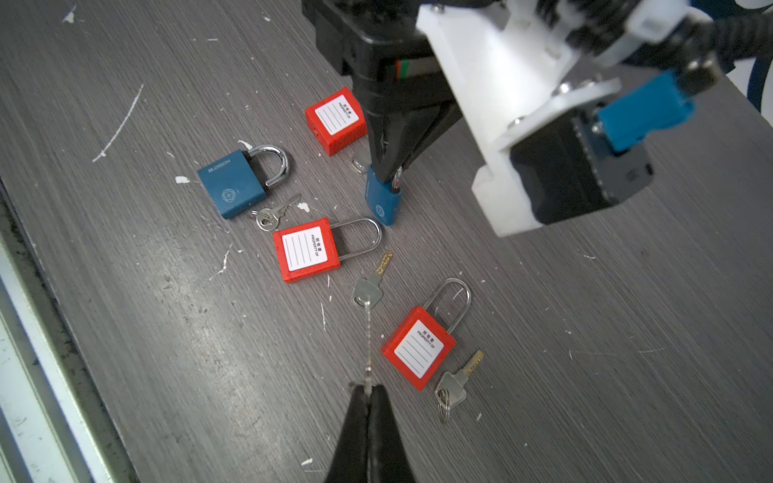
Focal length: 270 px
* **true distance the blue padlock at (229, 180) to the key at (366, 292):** 5.6 in.
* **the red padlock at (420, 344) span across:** 1.6 in.
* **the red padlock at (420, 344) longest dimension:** 3.6 in.
